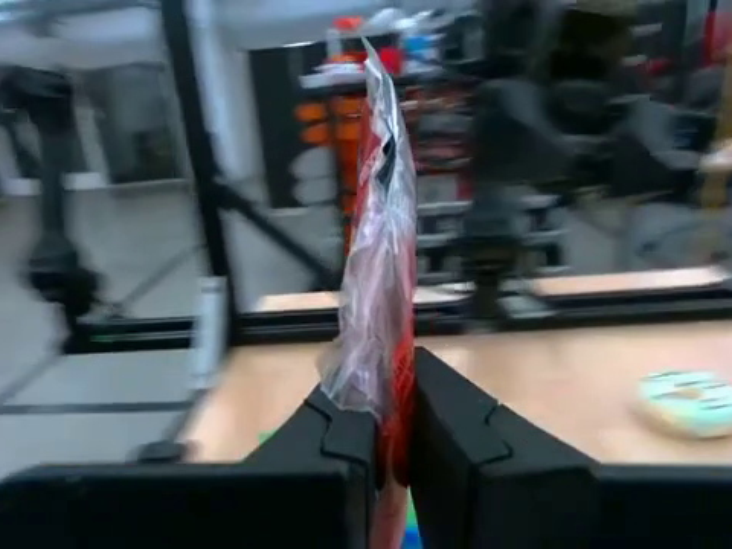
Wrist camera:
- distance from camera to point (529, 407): 52 cm
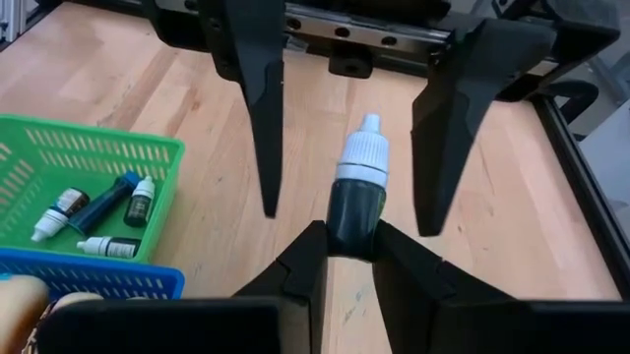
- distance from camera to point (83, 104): 35 cm
